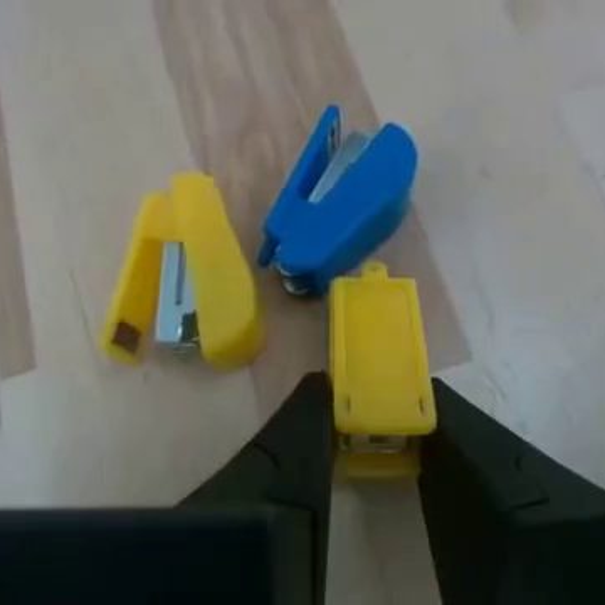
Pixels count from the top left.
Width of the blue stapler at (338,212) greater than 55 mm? no
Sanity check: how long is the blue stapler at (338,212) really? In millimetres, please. 39 mm
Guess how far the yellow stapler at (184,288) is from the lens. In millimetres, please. 107 mm
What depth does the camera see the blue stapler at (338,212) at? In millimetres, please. 108 mm
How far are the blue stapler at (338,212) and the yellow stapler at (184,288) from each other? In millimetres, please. 34 mm
